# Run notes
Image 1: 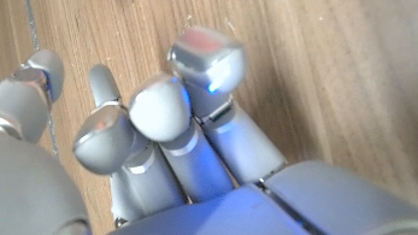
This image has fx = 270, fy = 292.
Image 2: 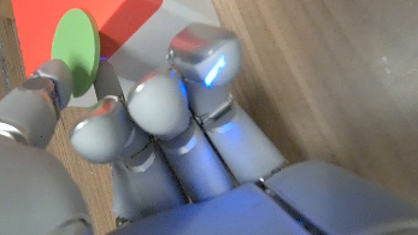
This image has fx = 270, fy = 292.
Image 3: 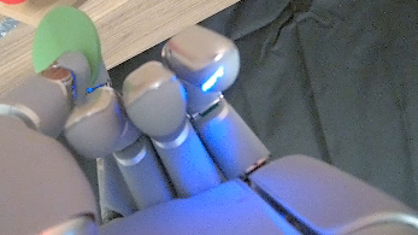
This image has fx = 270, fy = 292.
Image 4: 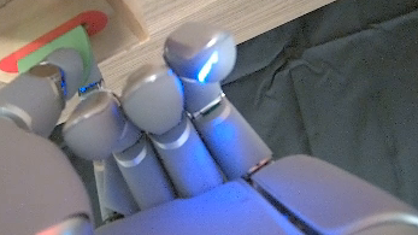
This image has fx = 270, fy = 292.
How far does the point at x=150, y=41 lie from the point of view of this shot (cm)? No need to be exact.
36 cm

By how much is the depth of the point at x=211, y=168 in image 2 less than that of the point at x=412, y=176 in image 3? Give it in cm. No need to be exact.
40 cm

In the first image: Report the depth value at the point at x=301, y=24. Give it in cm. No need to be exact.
16 cm

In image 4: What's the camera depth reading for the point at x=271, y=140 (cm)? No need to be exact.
51 cm

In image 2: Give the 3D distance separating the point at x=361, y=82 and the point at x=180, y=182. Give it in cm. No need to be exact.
10 cm

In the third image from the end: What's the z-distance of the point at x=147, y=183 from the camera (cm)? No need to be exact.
9 cm

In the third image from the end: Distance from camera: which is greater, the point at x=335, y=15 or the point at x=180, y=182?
the point at x=335, y=15

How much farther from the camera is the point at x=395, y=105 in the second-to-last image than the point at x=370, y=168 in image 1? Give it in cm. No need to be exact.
35 cm

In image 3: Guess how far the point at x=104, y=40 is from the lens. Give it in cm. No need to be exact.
41 cm

